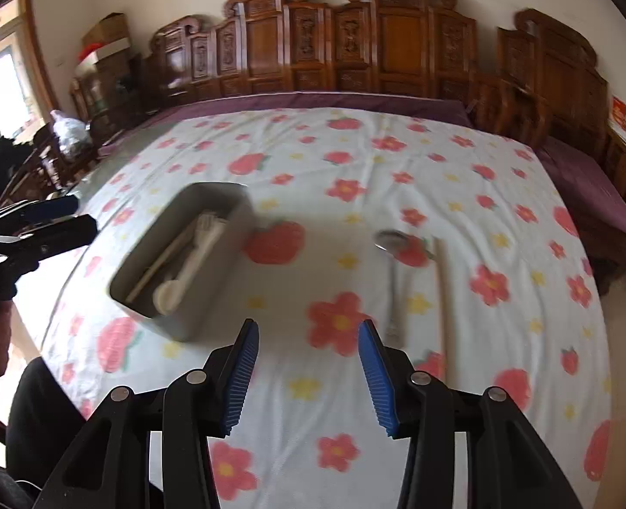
the point at (190, 211) or the point at (344, 416) in front: the point at (344, 416)
range the point at (190, 211) to the point at (344, 416): 13.6 in
camera distance the point at (317, 86) minus the point at (247, 134): 22.5 in
nearest pick (the point at (446, 143), the point at (390, 475)): the point at (390, 475)
distance from camera to the point at (219, 313): 10.8 in
straight-line distance the point at (219, 313) to the point at (247, 134): 18.3 in
